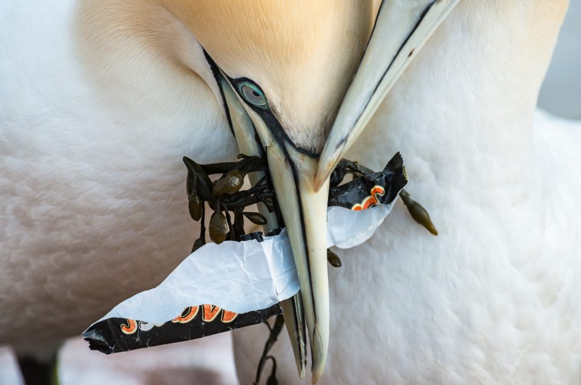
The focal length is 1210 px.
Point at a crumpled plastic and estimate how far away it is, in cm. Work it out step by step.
Location: (244, 272)
Edge pixels: (89, 328), (394, 202)
Size in pixels = sqrt((394 - 89)^2 + (328 - 202)^2) = 330 px
Physical size: about 14.0 cm
Distance = focal length * physical size / size in pixels = 1210 * 14.0 / 330 = 51.3 cm
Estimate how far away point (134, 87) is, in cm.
53.7
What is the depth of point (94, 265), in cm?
60.6
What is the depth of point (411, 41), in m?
0.48
